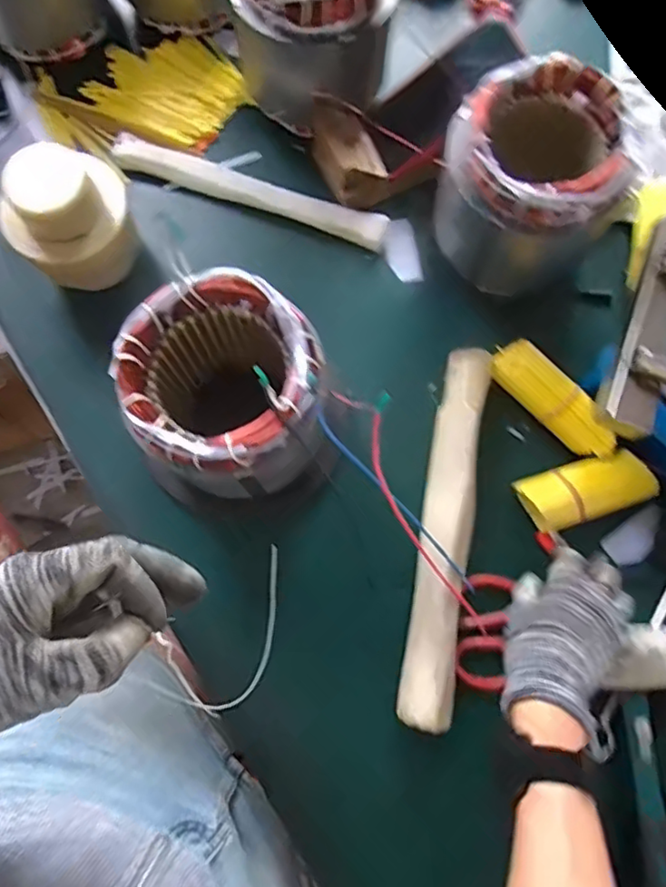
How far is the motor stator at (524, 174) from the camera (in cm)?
56.0
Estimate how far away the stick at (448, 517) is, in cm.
56.2
